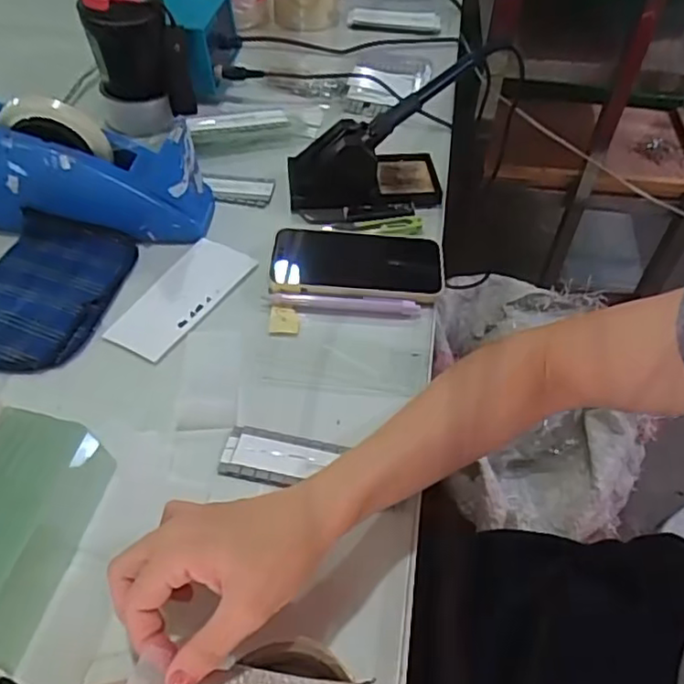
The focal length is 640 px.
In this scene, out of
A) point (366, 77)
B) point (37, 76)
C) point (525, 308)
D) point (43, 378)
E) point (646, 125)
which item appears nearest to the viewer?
point (43, 378)

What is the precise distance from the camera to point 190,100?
2.353 feet

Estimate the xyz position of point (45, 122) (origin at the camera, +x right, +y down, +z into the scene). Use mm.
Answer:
(-261, -193, 568)

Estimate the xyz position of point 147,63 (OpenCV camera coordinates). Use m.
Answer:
(-0.202, -0.290, 0.667)

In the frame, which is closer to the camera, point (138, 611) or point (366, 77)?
point (138, 611)

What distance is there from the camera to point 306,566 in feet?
1.160

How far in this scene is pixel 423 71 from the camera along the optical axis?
86.2cm

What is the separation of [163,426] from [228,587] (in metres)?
0.184

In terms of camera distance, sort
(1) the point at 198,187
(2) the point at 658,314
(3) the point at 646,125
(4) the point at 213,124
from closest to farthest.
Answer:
(2) the point at 658,314 → (1) the point at 198,187 → (4) the point at 213,124 → (3) the point at 646,125

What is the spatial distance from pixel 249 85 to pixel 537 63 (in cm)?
66.9

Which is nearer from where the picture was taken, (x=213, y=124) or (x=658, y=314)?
(x=658, y=314)

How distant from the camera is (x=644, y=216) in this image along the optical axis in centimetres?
140.8

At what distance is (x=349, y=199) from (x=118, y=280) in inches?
9.71

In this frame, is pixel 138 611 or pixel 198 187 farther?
pixel 198 187

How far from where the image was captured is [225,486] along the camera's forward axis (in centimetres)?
46.3

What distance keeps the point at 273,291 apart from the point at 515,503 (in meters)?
0.567

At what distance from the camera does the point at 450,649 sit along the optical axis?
486 mm

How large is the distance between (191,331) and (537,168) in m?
1.018

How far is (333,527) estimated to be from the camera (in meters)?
0.363

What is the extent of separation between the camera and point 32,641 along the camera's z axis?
388 mm

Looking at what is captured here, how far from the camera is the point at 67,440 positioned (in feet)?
1.454

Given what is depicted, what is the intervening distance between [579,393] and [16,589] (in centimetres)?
38.2

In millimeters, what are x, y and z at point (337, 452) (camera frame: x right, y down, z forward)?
(-3, 83, 482)
